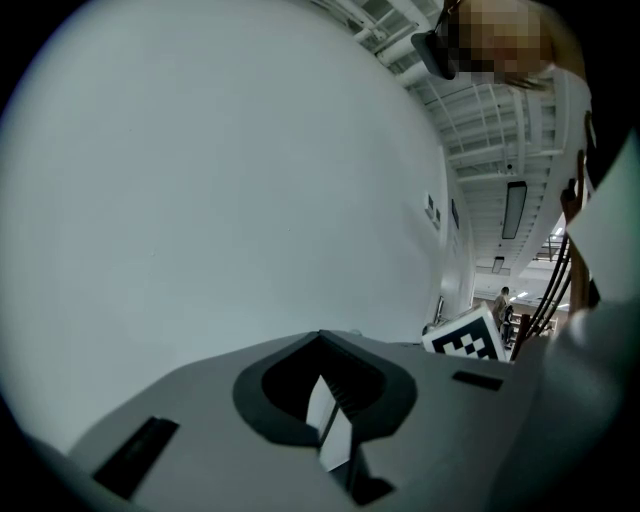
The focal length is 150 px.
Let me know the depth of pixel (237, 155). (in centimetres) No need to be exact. ~18 centimetres.
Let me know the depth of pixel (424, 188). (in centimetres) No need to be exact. ~54 centimetres.
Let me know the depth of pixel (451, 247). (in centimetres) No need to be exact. ~85 centimetres.
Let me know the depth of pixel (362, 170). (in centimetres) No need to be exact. ~32 centimetres.
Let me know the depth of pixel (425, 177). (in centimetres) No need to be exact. ~56 centimetres.
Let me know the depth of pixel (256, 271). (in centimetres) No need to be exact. ~21 centimetres.
